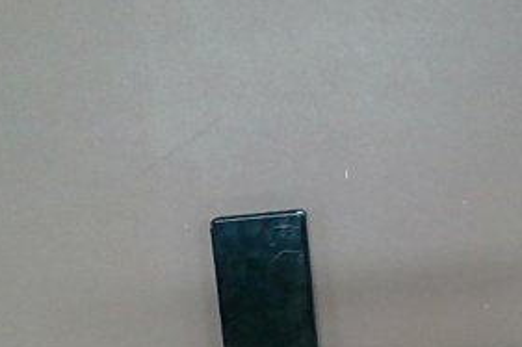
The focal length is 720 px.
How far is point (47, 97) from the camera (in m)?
0.538
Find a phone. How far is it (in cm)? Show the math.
Location: (261, 249)
Edges: (221, 319), (314, 310)
Size in pixels = sqrt((314 - 221)**2 + (319 - 310)**2) = 93 px
Actual size ~ 7.1 cm
Depth = focal length * actual size / size in pixels = 720 * 7.1 / 93 = 55.0 cm
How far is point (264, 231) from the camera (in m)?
0.538
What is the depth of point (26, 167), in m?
0.547
